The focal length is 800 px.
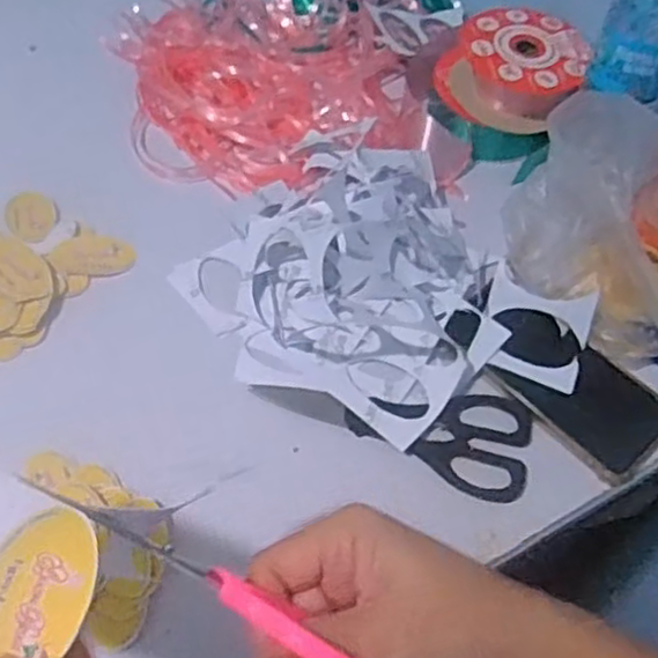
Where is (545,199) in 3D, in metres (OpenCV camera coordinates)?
(0.160, -0.095, 0.601)

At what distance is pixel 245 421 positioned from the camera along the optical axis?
559 mm

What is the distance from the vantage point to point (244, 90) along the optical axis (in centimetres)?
71.9

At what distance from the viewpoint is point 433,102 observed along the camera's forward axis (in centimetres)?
73.0

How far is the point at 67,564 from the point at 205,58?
23.11 inches

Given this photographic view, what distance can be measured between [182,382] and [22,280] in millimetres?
145

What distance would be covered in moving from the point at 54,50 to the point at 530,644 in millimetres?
689

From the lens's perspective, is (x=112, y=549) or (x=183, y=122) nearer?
(x=112, y=549)

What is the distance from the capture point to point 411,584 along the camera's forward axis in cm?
31.1

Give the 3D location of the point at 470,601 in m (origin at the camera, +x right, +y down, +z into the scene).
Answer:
(0.056, 0.109, 0.315)

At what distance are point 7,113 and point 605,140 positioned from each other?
512mm

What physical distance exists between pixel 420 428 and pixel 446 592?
24.0 centimetres

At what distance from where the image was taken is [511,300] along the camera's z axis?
1.942 feet

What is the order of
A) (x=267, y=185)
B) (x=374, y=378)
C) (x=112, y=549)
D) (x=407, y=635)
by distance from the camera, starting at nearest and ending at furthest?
1. (x=407, y=635)
2. (x=112, y=549)
3. (x=374, y=378)
4. (x=267, y=185)

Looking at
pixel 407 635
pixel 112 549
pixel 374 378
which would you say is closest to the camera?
pixel 407 635

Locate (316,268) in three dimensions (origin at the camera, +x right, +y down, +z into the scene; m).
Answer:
(-0.010, -0.044, 0.591)

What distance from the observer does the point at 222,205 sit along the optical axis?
0.65 metres

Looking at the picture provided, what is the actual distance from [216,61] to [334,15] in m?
0.13

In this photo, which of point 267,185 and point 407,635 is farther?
point 267,185

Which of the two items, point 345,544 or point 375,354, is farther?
point 375,354

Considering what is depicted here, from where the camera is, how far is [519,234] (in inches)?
24.80

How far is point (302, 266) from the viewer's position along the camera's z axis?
605mm

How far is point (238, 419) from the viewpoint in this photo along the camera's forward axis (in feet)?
1.84
